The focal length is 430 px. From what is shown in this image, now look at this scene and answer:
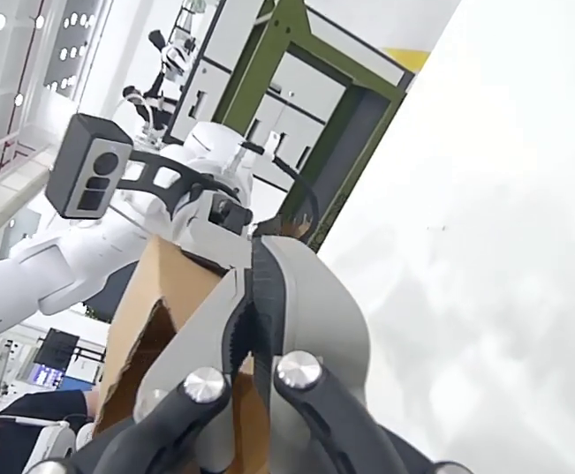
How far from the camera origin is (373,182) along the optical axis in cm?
60.7

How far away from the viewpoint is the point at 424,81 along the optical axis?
1.893 feet

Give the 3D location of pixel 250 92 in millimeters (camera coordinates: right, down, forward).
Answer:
(-83, -294, 879)

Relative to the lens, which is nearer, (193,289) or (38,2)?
(193,289)

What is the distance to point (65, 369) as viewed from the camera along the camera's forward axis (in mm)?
3705

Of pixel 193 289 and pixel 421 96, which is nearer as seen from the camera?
pixel 193 289

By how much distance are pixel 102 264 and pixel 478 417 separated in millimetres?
436

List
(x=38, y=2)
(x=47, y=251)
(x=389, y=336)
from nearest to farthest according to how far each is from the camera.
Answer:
(x=389, y=336)
(x=47, y=251)
(x=38, y=2)

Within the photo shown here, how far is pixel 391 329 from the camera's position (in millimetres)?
450

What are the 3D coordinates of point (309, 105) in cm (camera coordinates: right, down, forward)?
(6.9, -49.7, 164.6)

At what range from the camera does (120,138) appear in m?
0.28

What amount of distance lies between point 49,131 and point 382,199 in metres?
6.81

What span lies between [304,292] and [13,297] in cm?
50.4

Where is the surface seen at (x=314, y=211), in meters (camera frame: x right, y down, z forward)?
(0.060, -0.064, 1.109)

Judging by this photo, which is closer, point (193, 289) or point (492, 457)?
point (193, 289)

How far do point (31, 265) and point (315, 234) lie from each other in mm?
634

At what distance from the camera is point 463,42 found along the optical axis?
526mm

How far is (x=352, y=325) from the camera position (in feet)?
0.33

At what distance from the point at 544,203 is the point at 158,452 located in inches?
13.94

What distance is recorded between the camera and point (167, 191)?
0.35 meters

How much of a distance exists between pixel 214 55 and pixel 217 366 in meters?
1.62

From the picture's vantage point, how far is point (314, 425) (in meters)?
0.08

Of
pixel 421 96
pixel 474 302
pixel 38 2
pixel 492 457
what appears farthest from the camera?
pixel 38 2
